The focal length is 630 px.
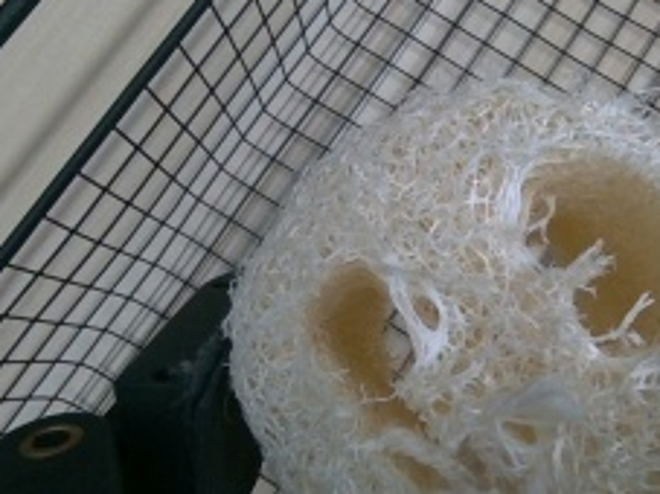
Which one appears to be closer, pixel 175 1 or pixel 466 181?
pixel 466 181

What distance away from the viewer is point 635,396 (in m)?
0.06

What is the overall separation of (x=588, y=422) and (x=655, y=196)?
0.03m

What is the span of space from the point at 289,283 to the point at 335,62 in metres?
0.18

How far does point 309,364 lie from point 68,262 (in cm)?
18.2

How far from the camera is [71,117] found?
0.785ft

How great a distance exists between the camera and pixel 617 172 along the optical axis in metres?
0.07

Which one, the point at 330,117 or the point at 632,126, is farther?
the point at 330,117

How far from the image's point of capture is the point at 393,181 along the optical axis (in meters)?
0.07

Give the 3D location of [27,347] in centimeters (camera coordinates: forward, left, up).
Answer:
(22.4, 9.9, -3.4)

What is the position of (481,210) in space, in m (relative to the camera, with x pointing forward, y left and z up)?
(0.068, -0.017, 0.004)

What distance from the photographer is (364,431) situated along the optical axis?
2.56 inches

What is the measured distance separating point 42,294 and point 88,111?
0.07 m

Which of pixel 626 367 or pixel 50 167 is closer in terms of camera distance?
pixel 626 367

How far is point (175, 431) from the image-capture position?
71mm

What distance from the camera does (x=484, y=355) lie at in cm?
6.4

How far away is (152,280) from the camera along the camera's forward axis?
22.5 cm

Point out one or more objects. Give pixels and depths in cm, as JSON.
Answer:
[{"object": "loofah", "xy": [507, 355], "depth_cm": 6.3}]
